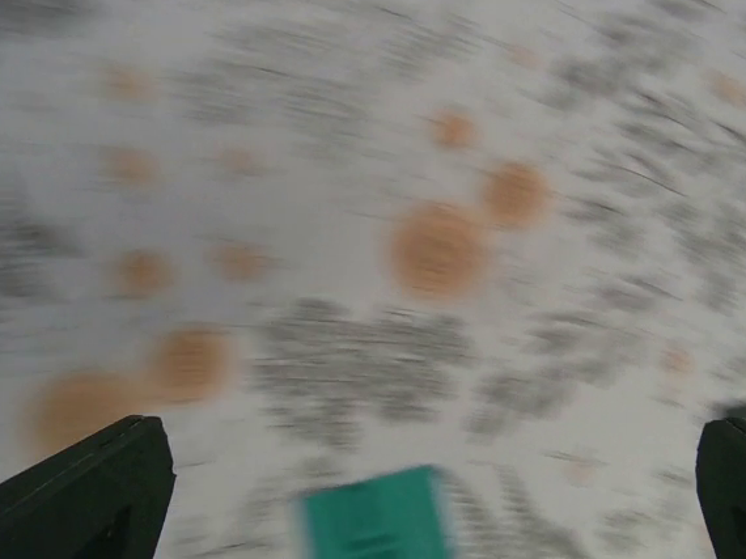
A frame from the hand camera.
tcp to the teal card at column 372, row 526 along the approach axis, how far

around 2.9 in

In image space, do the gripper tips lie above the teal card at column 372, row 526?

yes

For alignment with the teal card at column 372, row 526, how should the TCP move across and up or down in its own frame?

0.9 in to the left, 4.5 in down

